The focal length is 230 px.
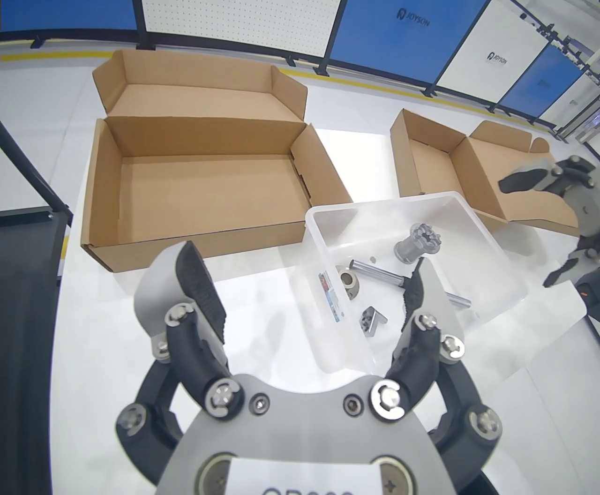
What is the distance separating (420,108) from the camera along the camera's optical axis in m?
2.007

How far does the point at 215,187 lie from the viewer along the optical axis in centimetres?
36.7

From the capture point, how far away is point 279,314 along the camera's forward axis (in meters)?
0.296

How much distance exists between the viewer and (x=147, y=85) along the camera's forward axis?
1.385ft

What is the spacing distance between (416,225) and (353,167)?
20.2 centimetres

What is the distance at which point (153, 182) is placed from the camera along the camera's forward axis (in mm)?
342

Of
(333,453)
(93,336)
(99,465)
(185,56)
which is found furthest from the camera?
(185,56)

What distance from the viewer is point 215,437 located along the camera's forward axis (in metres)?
0.055

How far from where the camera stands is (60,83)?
1120 millimetres

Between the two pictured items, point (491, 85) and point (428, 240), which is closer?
point (428, 240)

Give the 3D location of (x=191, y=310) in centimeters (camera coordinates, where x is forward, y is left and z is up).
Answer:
(8.3, 3.9, -2.3)

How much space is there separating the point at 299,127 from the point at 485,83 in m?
3.186

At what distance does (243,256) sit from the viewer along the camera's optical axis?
1.061 ft

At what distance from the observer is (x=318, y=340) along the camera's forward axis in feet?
0.959

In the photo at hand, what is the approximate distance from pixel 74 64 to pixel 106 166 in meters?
1.788

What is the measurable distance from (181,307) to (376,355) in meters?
0.292

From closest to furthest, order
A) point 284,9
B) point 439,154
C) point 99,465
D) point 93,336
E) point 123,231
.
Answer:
point 99,465
point 93,336
point 123,231
point 439,154
point 284,9

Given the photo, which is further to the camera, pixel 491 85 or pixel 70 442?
pixel 491 85

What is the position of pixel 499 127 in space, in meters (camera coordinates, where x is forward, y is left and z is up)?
(0.559, -0.548, 0.327)

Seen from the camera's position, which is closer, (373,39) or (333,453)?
(333,453)

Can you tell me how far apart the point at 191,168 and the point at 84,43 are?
6.519 feet

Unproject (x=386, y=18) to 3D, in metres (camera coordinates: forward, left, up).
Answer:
(1.583, -0.703, 1.776)

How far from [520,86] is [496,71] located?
54.4 centimetres
